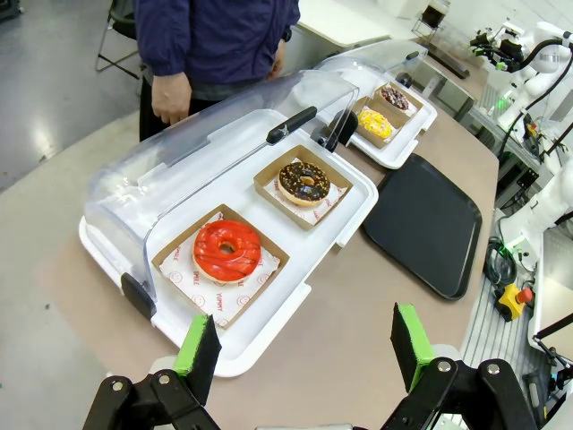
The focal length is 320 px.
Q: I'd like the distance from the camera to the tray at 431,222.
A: 65.5 centimetres
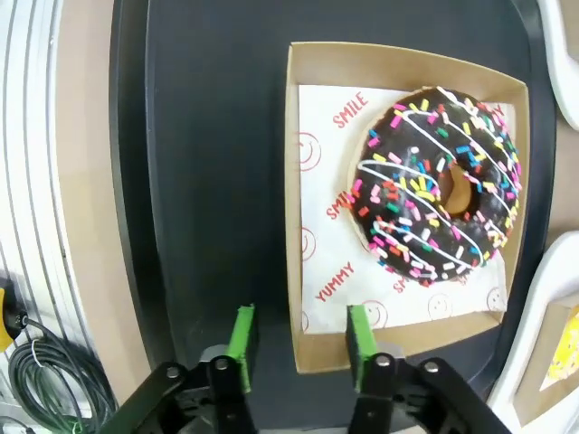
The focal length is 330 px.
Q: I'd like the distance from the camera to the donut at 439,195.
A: 12.2 centimetres
